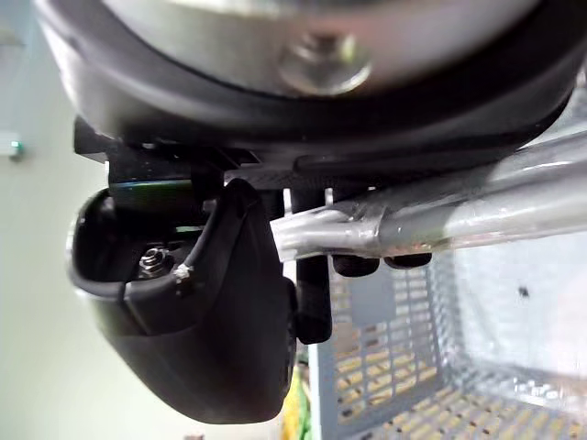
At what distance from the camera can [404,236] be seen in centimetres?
7.8

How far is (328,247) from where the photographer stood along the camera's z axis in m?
0.096

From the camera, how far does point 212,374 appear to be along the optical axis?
6.0cm

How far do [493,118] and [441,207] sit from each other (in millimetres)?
24

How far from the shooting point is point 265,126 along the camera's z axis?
1.99 inches

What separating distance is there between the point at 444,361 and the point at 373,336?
4.11 inches

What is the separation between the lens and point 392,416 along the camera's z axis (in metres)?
0.263

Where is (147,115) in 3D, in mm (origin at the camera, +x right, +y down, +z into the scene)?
(-27, -20, 49)

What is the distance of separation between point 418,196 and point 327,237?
3.2 cm

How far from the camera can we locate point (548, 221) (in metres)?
0.060

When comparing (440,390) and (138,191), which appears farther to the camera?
(440,390)

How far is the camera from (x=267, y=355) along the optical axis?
0.072m

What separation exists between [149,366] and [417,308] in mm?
326

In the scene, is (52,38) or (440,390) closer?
(52,38)

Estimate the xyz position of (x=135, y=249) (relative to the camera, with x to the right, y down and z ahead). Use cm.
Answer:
(-3.7, 0.6, 6.2)

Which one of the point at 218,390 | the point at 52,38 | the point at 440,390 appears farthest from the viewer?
the point at 440,390

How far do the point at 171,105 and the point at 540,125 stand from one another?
0.075m

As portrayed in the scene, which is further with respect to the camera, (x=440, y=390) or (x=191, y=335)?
(x=440, y=390)

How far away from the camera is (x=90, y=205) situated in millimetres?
60

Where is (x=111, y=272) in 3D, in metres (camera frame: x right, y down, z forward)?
(-0.039, 0.010, 0.057)

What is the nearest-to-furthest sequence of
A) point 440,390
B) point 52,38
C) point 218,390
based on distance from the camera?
point 52,38
point 218,390
point 440,390

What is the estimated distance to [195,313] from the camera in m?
0.051
